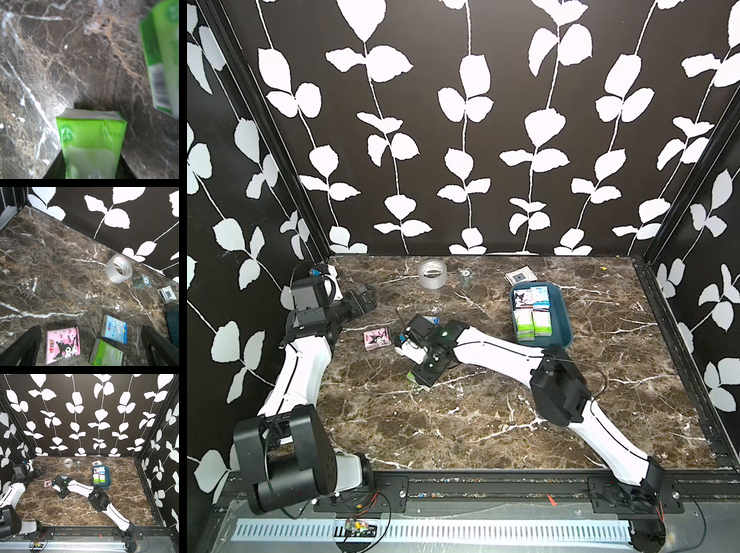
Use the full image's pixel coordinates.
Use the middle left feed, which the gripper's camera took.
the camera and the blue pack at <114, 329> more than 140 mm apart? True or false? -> true
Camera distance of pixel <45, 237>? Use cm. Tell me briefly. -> The camera sees pixel <45, 237> at a depth of 33.6 cm.
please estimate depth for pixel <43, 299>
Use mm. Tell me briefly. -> The z-distance from the camera to pixel <43, 299> is 263 mm.
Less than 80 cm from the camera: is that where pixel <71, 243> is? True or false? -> true
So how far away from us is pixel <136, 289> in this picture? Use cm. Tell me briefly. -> From the lens, pixel <136, 289> is about 42.1 cm away.
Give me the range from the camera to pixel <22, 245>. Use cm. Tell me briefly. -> Pixel <22, 245> is at a depth of 29.5 cm.
